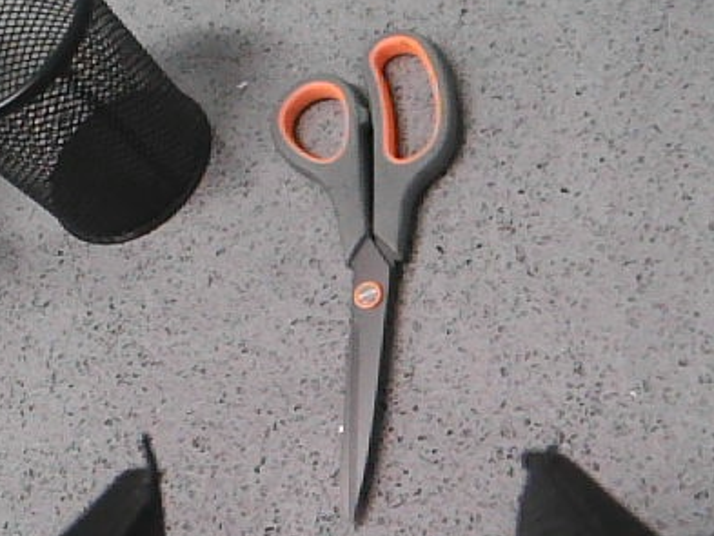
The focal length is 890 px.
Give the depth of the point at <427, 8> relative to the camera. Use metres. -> 0.39
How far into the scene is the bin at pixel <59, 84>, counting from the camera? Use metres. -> 0.31
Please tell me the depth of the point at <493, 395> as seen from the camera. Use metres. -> 0.30
